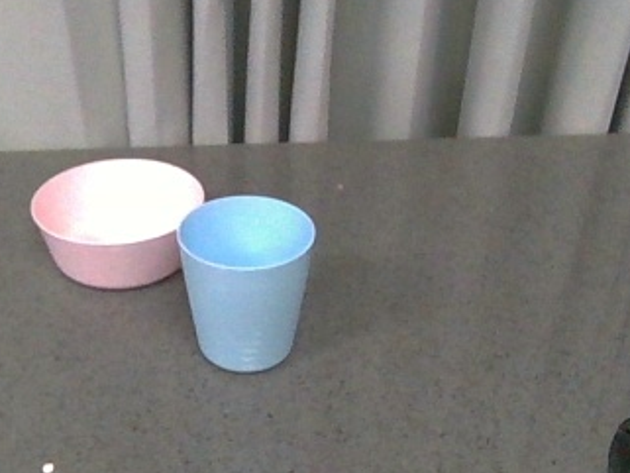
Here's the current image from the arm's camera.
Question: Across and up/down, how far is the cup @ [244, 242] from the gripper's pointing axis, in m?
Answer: 0.005 m right / 0.151 m down

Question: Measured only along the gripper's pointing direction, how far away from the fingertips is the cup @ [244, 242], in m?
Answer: 0.339 m

